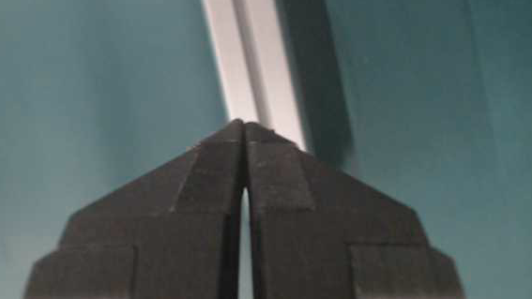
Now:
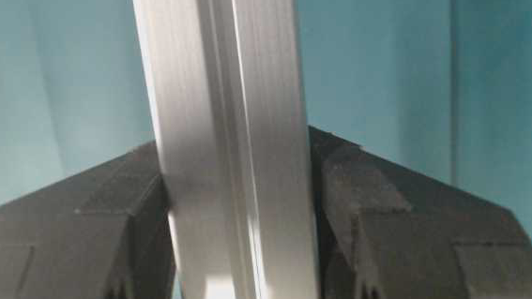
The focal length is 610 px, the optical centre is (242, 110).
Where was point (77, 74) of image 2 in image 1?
[33, 149]
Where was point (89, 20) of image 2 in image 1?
[44, 63]
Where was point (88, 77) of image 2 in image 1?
[49, 151]
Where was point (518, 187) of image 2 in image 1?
out of view
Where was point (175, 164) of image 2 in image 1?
moved
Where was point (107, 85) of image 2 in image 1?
[78, 162]
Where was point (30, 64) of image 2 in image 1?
out of view
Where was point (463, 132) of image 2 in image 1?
out of view
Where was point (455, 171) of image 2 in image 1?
out of view
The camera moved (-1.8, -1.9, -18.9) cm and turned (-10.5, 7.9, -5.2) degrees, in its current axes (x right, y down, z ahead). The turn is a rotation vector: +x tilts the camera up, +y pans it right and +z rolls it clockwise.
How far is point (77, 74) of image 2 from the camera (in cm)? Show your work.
Match in image 1: (33, 149)
Lens distortion: small
Without the rotation = (33, 149) rotated by (10.5, -7.9, 5.2) degrees = (-66, 11)
Disparity in x = -66 - 77 = -143 px
Pixels from centre = -66 - 242 = -308 px
Depth = (focal length * move right - pixels from centre * move ahead) / disparity = (610 * (-1.8) - (-308) * (-18.9)) / (-143) = (-1098 - 5821.2) / (-143) = -6919.2 / (-143) = 48.4 cm
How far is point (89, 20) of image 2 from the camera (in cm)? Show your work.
Match in image 1: (44, 63)
Lens distortion: small
Without the rotation = (44, 63) rotated by (10.5, -7.9, 5.2) degrees = (-52, -82)
Disparity in x = -52 - 89 = -141 px
Pixels from centre = -52 - 242 = -294 px
Depth = (focal length * move right - pixels from centre * move ahead) / disparity = (610 * (-1.8) - (-294) * (-18.9)) / (-141) = (-1098 - 5556.6) / (-141) = -6654.6 / (-141) = 47.2 cm
